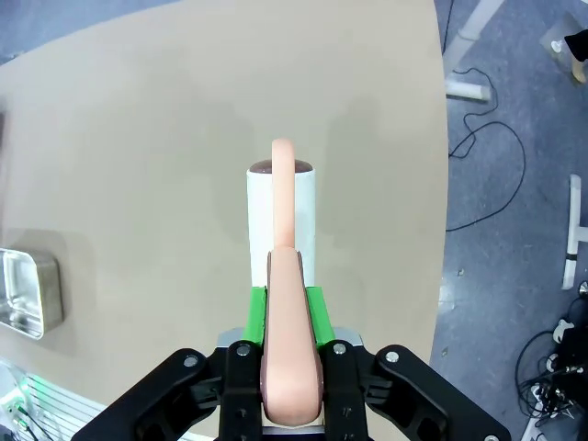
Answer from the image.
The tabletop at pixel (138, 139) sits 383 mm from the camera.
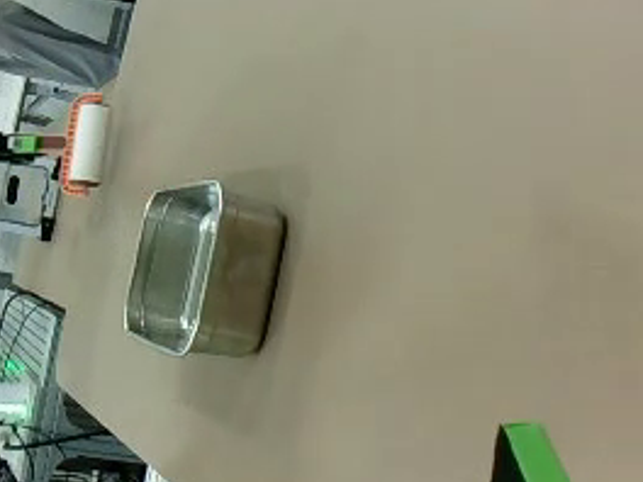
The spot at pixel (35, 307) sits 2568 mm from the camera.
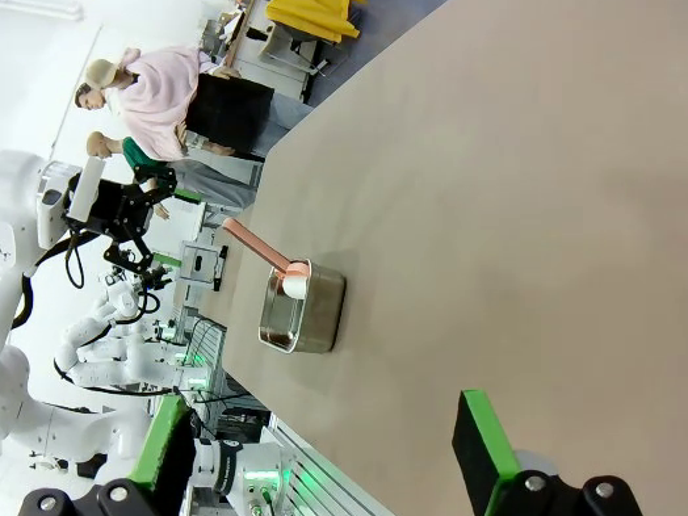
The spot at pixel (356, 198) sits 661 mm from the camera.
